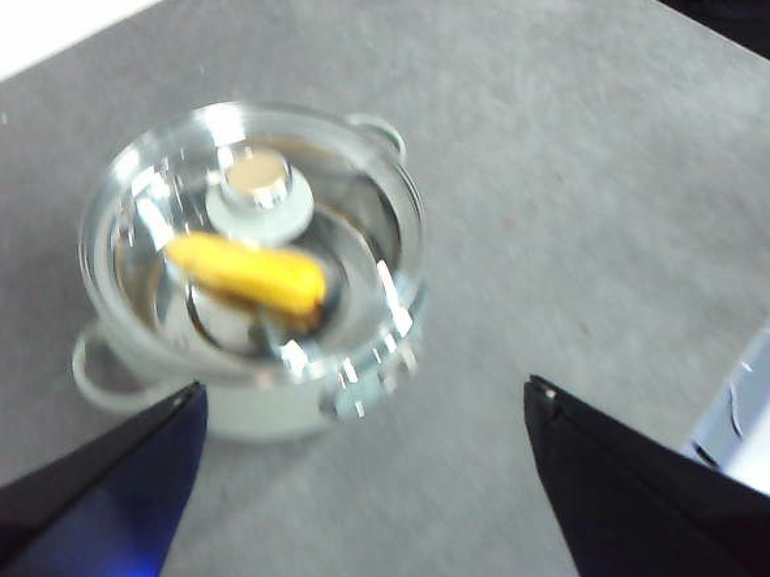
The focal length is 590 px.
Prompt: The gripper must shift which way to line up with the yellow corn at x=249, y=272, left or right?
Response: left

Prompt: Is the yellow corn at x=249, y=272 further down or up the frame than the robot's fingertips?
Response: up

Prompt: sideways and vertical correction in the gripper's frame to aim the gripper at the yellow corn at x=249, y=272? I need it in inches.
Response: left 3.7 inches, down 3.6 inches

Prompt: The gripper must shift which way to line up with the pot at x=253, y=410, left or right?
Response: left

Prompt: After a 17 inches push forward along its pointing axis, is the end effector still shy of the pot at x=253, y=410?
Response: no

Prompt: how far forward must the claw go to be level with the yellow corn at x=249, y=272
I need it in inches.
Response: 13.2 inches

